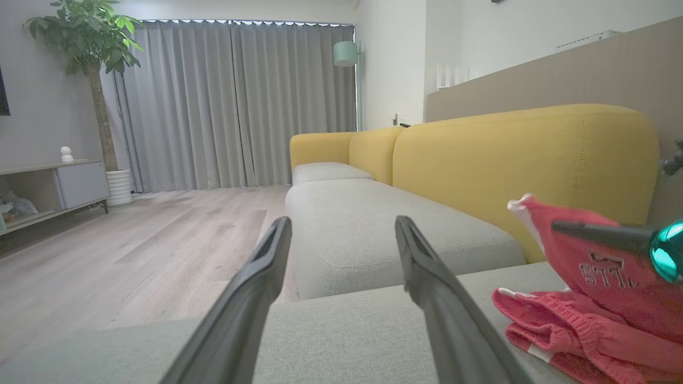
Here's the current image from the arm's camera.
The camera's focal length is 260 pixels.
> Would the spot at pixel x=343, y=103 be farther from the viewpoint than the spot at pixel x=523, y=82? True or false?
true
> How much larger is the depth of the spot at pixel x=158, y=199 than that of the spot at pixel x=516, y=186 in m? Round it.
2.1 m
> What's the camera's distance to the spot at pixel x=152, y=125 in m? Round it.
3.2 m
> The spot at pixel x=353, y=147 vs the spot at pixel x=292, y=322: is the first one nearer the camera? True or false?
false
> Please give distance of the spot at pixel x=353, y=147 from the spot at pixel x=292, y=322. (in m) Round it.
2.4 m
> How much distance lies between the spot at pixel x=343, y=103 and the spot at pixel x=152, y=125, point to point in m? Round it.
2.4 m
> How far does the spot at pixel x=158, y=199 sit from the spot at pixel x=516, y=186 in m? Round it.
3.3 m
